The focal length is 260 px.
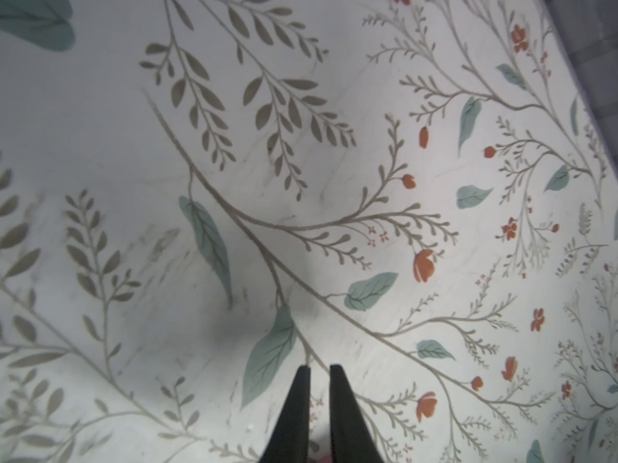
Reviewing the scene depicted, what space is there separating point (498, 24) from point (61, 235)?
227 millimetres

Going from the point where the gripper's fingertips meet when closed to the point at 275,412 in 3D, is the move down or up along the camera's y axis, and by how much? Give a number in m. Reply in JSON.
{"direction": "down", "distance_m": 0.020}

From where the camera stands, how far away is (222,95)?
95 mm

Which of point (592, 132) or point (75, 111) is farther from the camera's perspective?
point (592, 132)

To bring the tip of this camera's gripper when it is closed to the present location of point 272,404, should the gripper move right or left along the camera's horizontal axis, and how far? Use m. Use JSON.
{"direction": "left", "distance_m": 0.018}

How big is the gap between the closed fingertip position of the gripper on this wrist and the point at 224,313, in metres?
0.041

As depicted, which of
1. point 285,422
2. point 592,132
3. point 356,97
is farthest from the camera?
point 592,132

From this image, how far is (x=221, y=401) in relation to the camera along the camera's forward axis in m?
0.100

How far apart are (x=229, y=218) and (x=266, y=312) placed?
0.038 metres

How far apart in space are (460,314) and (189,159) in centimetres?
15.7

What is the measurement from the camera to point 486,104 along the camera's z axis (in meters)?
0.147

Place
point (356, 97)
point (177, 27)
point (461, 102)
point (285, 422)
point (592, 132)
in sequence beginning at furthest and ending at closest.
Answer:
point (592, 132) > point (461, 102) > point (356, 97) > point (177, 27) > point (285, 422)

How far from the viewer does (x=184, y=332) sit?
0.094m

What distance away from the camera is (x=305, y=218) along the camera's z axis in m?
0.109

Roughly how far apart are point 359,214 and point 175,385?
95 millimetres

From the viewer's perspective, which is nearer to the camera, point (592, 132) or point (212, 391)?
point (212, 391)

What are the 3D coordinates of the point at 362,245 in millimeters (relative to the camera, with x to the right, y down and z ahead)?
(25, 6, 120)

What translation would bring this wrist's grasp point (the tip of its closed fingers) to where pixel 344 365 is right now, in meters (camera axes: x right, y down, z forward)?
(0.013, 0.008, 0.025)

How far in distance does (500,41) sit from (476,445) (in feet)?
0.757

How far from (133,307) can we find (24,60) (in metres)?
0.073

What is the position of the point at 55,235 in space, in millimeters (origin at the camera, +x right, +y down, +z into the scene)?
(-75, 1, 80)

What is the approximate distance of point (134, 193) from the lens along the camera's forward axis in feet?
0.284

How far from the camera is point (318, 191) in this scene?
11.1cm

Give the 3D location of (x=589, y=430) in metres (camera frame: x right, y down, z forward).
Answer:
(0.244, 0.162, 0.215)

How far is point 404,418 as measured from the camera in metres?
0.136

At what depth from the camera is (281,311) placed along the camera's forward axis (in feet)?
0.352

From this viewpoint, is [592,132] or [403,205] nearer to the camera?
[403,205]
